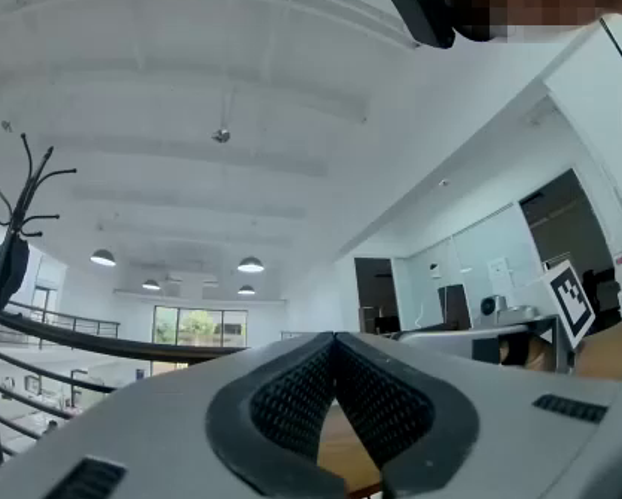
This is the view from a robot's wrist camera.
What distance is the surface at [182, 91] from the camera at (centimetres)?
233.1 centimetres
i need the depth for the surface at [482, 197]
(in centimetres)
312.6 centimetres
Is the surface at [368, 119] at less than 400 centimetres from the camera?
Yes
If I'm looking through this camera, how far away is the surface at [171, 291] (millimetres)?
7287 millimetres
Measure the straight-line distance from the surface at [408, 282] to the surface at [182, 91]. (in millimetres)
5482 millimetres
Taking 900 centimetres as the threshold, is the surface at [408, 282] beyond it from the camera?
No
